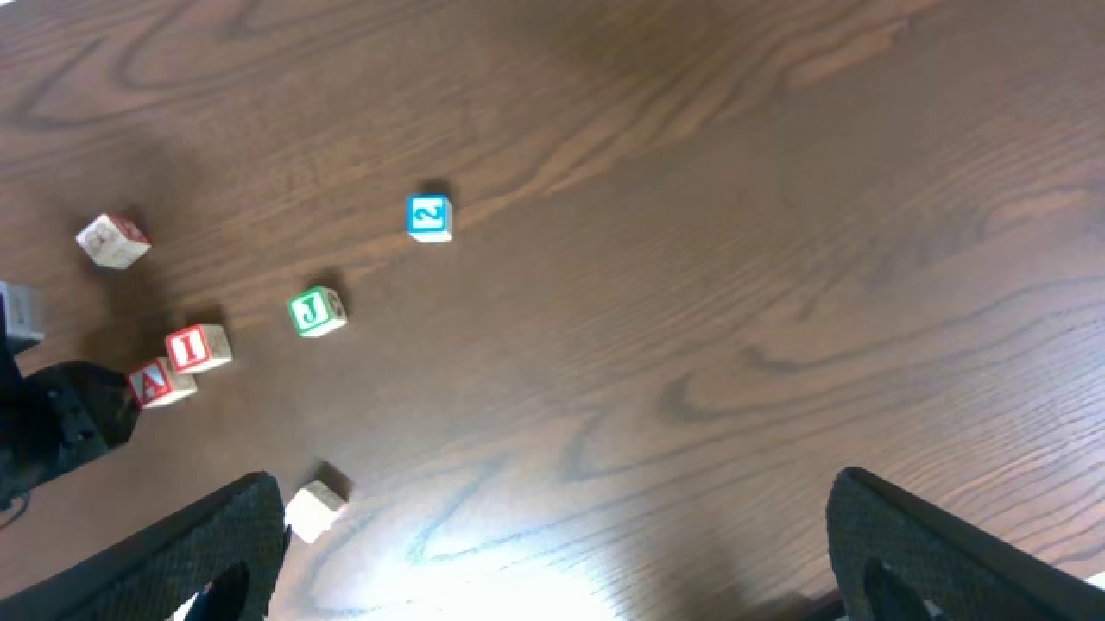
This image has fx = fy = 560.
Query: Exceeds 2 centimetres in width: the green-lettered wooden cube seen at (316, 309)? (yes/no)
Result: Yes
Query: Now find how far the pale block seen at (163, 387) is from the green-lettered wooden cube seen at (316, 309). Report lengths in cm.
Result: 13
Query: Guess how far the green-lettered wooden cube seen at (316, 309) is from the lens. Report lengths in cm.
Result: 43
